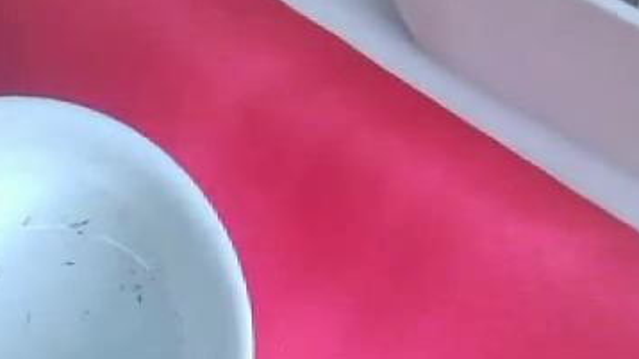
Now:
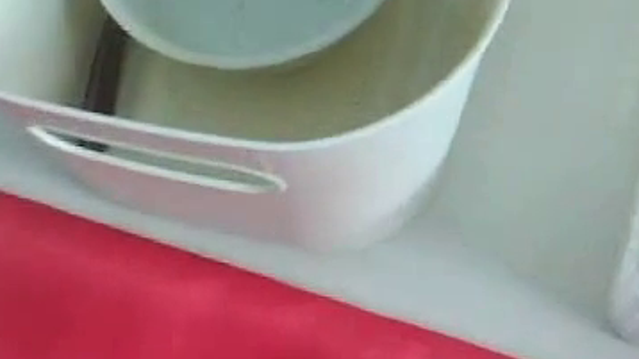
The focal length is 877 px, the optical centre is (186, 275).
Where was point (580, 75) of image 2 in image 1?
out of view
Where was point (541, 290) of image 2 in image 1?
out of view
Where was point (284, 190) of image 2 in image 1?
out of view
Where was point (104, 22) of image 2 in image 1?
out of view
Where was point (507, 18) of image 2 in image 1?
out of view
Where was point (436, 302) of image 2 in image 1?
out of view
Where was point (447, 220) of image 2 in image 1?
out of view
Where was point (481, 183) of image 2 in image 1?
out of view
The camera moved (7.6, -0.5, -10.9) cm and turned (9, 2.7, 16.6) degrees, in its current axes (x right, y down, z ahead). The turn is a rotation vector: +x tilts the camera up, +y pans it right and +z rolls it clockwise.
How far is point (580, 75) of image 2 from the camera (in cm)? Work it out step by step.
Match in image 1: out of view, so can't triangulate
Depth: about 34.3 cm
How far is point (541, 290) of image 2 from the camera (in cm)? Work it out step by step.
Match in image 1: out of view, so can't triangulate
Depth: about 32.8 cm
